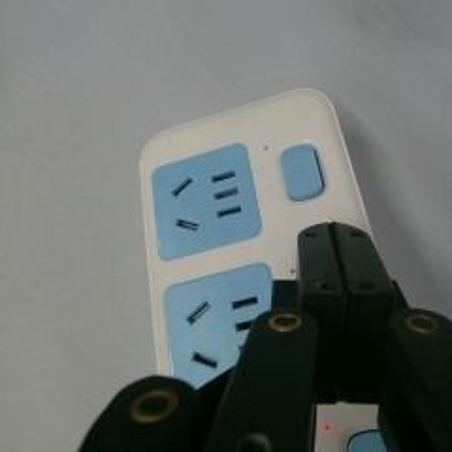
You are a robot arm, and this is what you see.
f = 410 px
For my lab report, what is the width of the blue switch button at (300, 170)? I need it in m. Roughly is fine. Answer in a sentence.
The real width of the blue switch button at (300, 170) is roughly 0.01 meters.

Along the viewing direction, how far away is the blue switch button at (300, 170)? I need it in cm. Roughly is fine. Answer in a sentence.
The blue switch button at (300, 170) lies at roughly 13 centimeters from the camera.

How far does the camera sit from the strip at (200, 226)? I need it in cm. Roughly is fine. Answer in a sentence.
The strip at (200, 226) has a depth from the camera of 13 centimeters.

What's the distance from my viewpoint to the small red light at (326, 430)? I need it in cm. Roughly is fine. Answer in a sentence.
The range from the camera to the small red light at (326, 430) is 9 centimeters.

